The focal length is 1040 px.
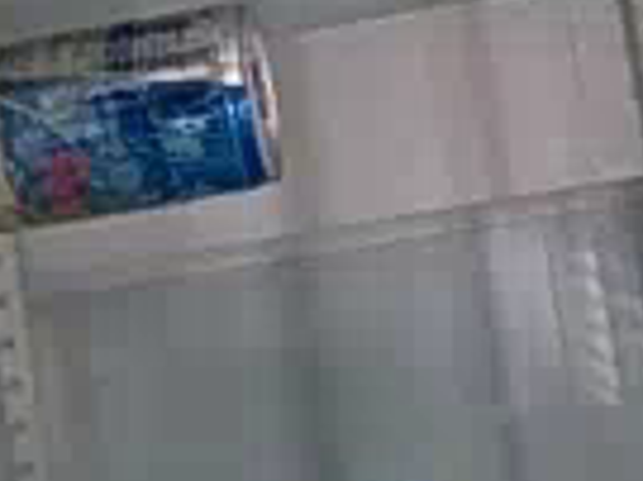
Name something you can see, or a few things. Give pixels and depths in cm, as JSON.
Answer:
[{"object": "can", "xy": [40, 135], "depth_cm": 26.9}]

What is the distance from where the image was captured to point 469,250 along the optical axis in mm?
450

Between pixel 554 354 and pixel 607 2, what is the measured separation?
0.489 ft

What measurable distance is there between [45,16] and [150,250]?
114mm

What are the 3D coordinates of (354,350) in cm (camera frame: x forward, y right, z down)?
(45.5, 1.4, 4.7)

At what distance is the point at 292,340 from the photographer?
45.6cm

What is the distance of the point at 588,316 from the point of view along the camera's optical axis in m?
0.447

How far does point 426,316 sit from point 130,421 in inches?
5.42

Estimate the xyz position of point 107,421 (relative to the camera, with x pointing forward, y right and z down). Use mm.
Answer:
(460, -95, 80)

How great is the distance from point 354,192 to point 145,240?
91 millimetres

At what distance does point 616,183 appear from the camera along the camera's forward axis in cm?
43.0

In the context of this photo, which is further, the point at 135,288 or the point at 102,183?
the point at 135,288

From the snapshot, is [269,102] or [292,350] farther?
[292,350]

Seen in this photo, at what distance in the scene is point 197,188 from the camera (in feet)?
0.917

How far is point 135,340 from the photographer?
458mm

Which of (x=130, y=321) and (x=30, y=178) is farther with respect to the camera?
(x=130, y=321)

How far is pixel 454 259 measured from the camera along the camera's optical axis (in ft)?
1.479

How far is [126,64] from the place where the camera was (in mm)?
270
